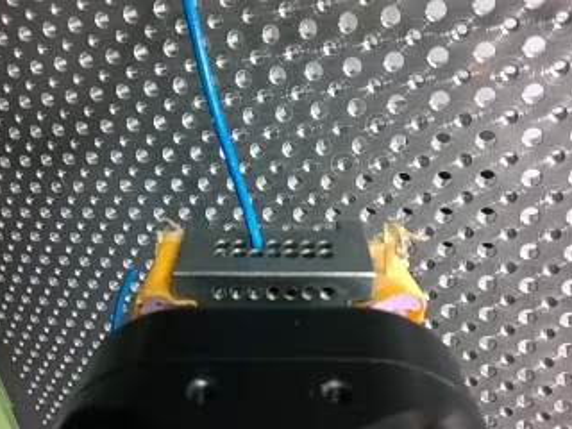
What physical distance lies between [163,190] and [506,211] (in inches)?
8.01

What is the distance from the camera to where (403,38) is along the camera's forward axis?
252 millimetres

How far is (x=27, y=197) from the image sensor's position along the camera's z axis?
0.39m

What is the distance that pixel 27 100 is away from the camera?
13.91 inches

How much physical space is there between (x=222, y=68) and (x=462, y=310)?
0.19m

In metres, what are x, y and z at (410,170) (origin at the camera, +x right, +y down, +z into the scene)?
(0.064, -0.023, 0.280)

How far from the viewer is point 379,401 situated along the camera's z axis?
0.246 ft

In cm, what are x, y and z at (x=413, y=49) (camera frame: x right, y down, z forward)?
(5.9, -7.7, 25.2)

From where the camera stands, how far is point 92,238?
38.5 cm

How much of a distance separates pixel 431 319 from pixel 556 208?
9.6cm

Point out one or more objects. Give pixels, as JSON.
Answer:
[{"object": "blue cable", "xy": [220, 115]}, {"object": "connector", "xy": [270, 288]}]

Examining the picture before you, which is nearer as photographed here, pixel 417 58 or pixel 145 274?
pixel 417 58

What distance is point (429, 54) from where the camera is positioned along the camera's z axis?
0.25 meters

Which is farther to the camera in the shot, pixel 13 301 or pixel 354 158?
pixel 13 301

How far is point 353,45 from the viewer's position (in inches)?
10.30

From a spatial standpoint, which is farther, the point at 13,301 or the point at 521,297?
the point at 13,301

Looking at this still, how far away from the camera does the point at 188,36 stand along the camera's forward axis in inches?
11.41

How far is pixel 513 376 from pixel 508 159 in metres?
0.13
